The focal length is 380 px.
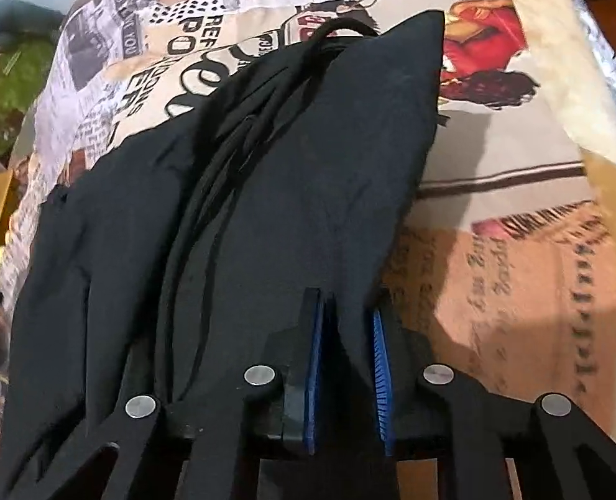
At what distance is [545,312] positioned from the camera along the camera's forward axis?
0.453ft

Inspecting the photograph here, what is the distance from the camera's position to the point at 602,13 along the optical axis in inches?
27.58

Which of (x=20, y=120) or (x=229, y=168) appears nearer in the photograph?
(x=229, y=168)

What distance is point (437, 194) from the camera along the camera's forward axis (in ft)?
0.568

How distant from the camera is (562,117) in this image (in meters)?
0.237

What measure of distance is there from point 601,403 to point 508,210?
0.334ft

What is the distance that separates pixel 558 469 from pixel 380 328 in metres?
0.060

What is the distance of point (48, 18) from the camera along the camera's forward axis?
1.112m

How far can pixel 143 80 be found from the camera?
357 millimetres

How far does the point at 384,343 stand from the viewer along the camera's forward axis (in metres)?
0.093

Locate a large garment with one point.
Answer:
(289,182)

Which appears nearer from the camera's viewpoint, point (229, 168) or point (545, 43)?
point (229, 168)

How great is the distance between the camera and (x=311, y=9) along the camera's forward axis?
0.373m

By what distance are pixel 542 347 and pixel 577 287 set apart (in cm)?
3.2

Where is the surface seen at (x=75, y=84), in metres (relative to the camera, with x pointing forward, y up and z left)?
(0.454, 0.230, 0.351)

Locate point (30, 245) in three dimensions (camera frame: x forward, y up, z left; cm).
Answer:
(49.6, -0.6, 44.2)

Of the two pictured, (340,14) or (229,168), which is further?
(340,14)

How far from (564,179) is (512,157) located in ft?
0.107

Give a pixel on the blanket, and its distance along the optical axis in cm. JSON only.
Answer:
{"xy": [539, 182], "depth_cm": 17.1}
